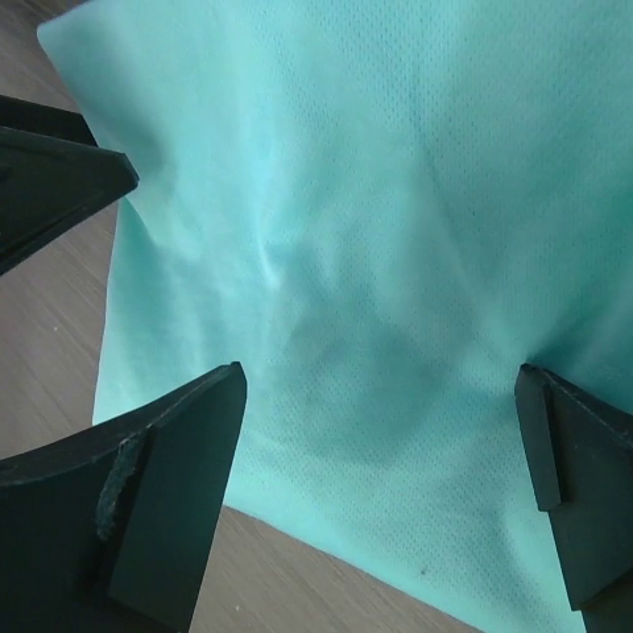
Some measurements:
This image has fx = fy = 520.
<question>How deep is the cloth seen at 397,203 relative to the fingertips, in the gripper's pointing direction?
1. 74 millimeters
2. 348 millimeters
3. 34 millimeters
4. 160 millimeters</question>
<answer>3</answer>
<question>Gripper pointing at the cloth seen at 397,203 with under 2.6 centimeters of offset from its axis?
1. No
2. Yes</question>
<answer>1</answer>
